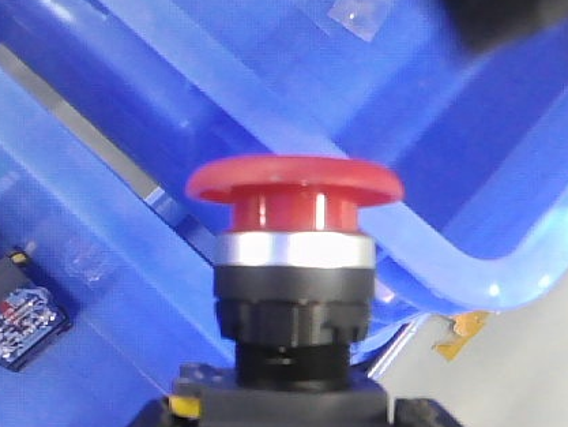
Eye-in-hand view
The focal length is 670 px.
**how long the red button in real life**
approximately 0.035 metres

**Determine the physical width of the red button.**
approximately 0.011 metres

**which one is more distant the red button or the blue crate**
the blue crate

